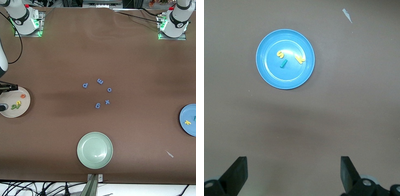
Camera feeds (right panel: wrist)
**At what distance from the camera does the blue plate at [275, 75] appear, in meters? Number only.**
0.555

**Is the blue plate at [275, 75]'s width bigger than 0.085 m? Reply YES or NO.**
YES

